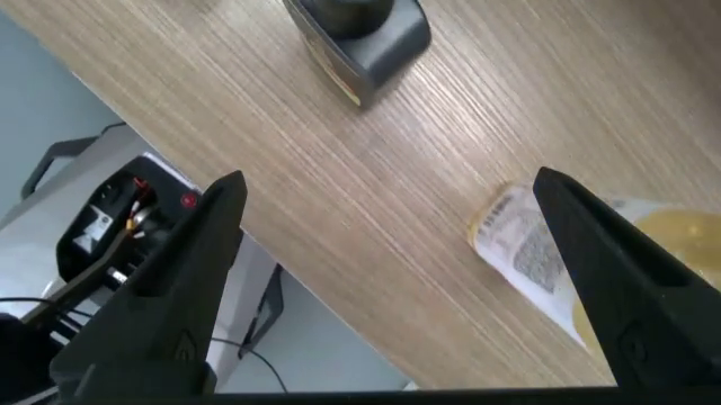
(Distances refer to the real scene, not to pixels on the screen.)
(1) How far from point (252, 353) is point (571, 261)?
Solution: It's about 1069 mm.
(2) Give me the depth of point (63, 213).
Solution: Approximately 749 mm.
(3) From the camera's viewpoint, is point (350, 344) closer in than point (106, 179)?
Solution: No
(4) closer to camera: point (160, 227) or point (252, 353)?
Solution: The nearer one is point (160, 227).
